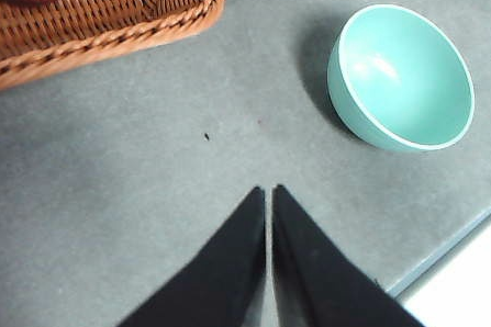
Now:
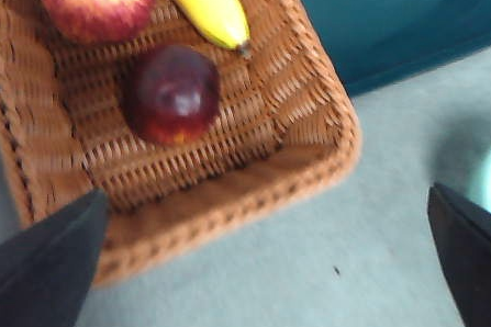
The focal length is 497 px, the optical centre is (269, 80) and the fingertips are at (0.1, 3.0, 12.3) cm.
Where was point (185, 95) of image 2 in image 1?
out of view
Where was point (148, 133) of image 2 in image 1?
out of view
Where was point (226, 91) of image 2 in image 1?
out of view
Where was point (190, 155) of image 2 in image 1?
[51, 22]
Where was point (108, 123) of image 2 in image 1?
out of view
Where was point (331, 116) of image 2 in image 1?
out of view
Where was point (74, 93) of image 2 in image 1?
out of view
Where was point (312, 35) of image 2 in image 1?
out of view
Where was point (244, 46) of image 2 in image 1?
out of view
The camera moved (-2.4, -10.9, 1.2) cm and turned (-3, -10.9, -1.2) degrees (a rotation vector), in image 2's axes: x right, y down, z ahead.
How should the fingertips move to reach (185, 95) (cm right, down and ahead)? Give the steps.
Match in image 1: out of view, so can't triangulate
Depth: about 28.6 cm
Right of the camera = (x - centre x) * depth / focal length = (185 - 269) * 28.6 / 497 = -4.8 cm
Down from the camera = (y - centre y) * depth / focal length = (95 - 80) * 28.6 / 497 = 0.9 cm
From the fingertips = (right, down, depth) - fingertips = (-4.8, 0.9, 28.6) - (0.1, 3.0, 12.3) = (-4.9, -2.1, 16.3) cm
Between the fingers? no
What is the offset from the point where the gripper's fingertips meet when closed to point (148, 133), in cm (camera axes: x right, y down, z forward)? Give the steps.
Match in image 1: out of view, so can't triangulate
Depth: about 29.9 cm
Right of the camera = (x - centre x) * depth / focal length = (148 - 269) * 29.9 / 497 = -7.3 cm
Down from the camera = (y - centre y) * depth / focal length = (133 - 80) * 29.9 / 497 = 3.2 cm
From the fingertips = (right, down, depth) - fingertips = (-7.3, 3.2, 29.9) - (0.1, 3.0, 12.3) = (-7.4, 0.2, 17.6) cm
Between the fingers? no
